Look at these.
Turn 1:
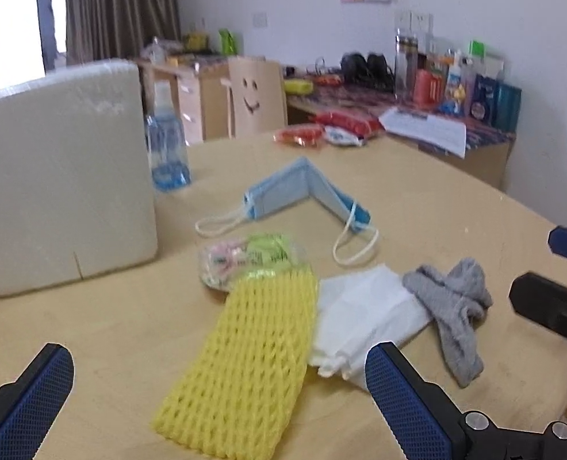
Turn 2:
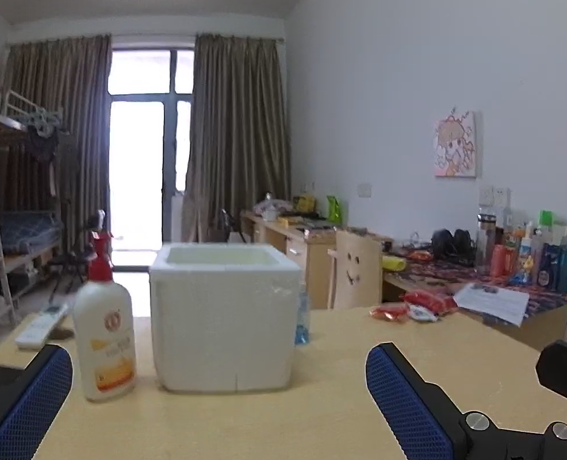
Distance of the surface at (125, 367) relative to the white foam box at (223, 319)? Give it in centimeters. It's about 13.5 cm.
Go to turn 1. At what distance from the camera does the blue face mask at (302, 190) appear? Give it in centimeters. It's 38.9 cm away.
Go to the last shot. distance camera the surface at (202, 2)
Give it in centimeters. Depth: 333.4 cm.
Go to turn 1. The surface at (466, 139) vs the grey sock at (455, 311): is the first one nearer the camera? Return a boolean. false
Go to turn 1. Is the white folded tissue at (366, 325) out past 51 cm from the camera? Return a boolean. false
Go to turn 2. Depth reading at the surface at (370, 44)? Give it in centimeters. 218.3 cm.
